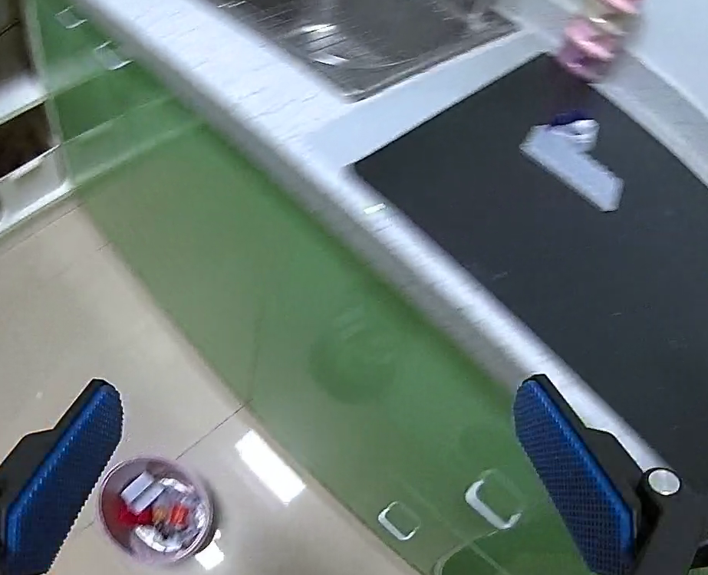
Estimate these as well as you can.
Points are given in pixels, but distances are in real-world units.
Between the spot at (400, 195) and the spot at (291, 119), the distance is 12 cm.
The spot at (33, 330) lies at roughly 101 cm from the camera.
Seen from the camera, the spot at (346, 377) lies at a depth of 56 cm.
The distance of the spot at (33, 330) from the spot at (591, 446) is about 127 cm.
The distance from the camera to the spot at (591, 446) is 8 cm.
